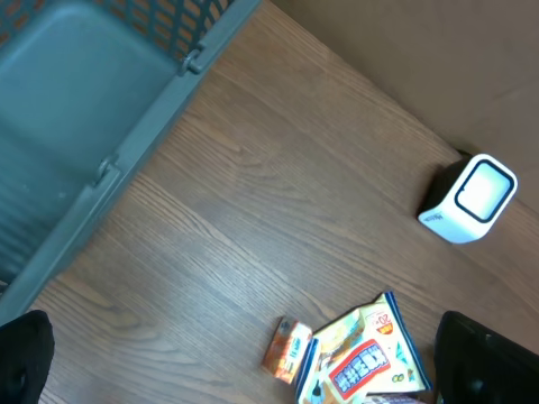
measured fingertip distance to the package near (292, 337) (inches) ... 15.9
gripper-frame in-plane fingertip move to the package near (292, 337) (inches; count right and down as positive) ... (2.8, 11.4)
